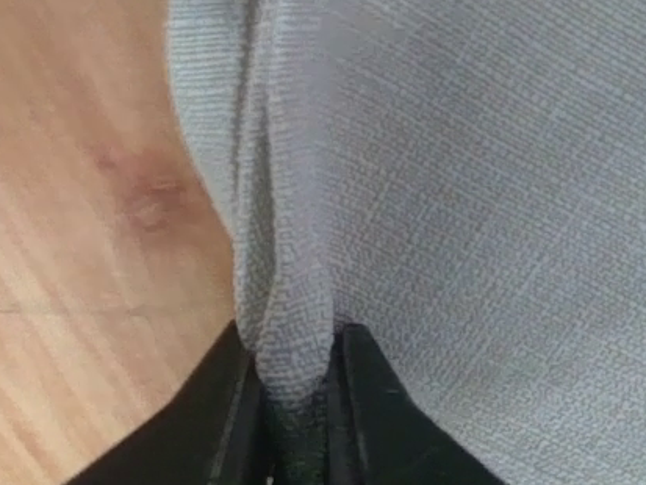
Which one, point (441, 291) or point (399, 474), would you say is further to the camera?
point (441, 291)

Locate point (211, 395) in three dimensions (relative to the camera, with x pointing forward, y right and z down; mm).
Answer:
(111, -12, 17)

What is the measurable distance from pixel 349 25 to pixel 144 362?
61mm

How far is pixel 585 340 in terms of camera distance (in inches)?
5.92

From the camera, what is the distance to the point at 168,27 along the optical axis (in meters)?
0.13

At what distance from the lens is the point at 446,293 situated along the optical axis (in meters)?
0.15

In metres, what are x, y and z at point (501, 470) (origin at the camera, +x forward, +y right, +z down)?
(0.159, 0.028, 0.035)

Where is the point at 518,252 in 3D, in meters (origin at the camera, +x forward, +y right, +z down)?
(0.145, 0.028, 0.001)

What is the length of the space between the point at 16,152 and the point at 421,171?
5.7 cm

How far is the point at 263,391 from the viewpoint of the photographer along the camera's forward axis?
12.0cm

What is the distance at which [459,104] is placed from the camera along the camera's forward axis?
0.450 feet

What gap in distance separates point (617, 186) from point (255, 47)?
0.05 meters

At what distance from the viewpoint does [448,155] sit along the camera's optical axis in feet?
0.46

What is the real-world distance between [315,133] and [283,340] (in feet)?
0.09

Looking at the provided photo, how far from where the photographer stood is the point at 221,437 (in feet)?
0.32

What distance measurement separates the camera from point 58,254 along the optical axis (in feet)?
0.48

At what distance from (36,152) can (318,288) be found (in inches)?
1.74

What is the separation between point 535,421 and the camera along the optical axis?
6.12 inches

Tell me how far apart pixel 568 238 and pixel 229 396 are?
5.8 cm
